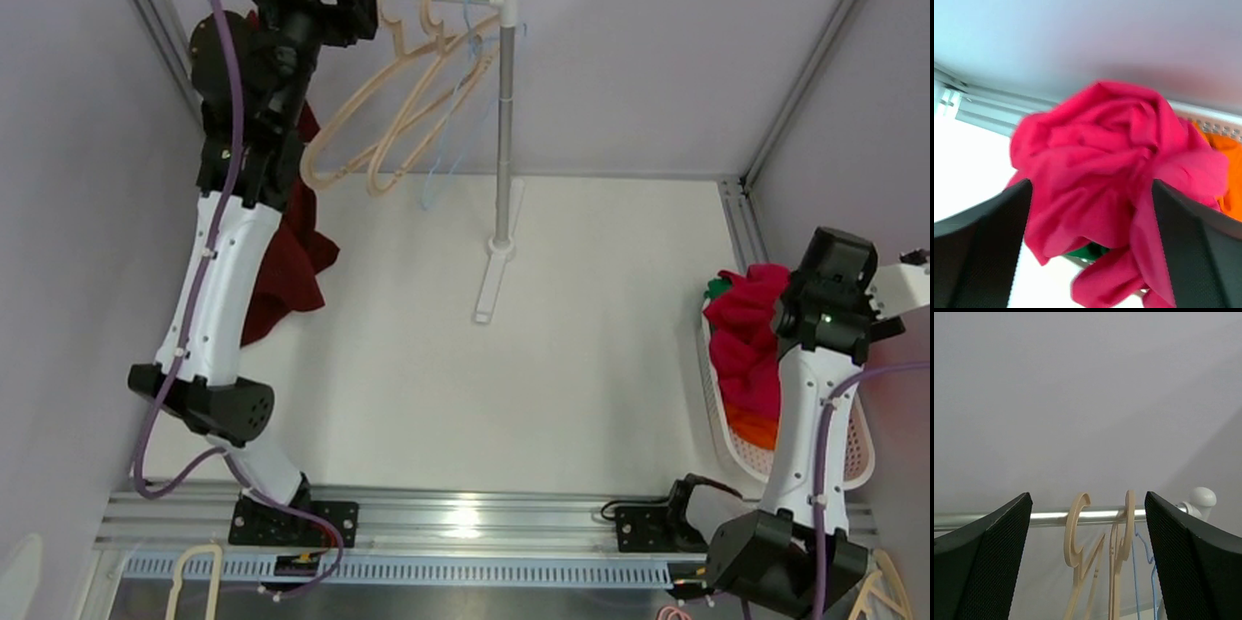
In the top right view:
Is the tool tip left of the t-shirt at (x=1104, y=170)?
A) Yes
B) No
Answer:
A) Yes
